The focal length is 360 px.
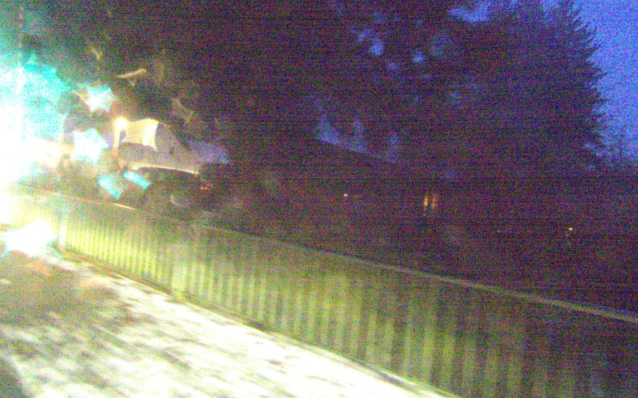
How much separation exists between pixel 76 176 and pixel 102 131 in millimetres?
1802

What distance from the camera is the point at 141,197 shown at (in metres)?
9.44

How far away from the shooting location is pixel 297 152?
29.6ft

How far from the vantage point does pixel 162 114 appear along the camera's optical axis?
41.1ft

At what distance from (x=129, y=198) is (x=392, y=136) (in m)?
6.75

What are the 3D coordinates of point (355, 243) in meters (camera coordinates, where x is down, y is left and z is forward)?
(0.88, -0.75, 7.27)

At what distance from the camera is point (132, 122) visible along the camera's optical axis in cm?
623

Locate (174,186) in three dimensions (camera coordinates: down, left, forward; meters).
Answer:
(-0.28, 3.53, 8.92)

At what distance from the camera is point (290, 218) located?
6.74m

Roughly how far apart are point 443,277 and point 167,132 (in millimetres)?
44439

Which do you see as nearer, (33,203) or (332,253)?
(332,253)

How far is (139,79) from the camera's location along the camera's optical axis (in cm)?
602

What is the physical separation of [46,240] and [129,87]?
3.09m

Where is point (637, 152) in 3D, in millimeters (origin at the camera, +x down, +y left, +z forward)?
(-2447, -17251, 18824)

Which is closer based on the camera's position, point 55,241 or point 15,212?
point 55,241

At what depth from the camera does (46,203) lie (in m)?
6.52

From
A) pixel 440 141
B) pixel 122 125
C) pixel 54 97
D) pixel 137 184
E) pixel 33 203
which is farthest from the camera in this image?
pixel 137 184

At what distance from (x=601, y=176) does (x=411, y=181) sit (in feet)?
62.2

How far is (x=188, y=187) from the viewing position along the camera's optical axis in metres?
10.6

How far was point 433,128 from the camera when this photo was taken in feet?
18.0

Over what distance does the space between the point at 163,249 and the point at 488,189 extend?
7631 mm

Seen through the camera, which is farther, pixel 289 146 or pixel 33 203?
pixel 289 146

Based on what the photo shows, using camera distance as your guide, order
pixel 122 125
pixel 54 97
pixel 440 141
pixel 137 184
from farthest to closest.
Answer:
1. pixel 137 184
2. pixel 54 97
3. pixel 122 125
4. pixel 440 141
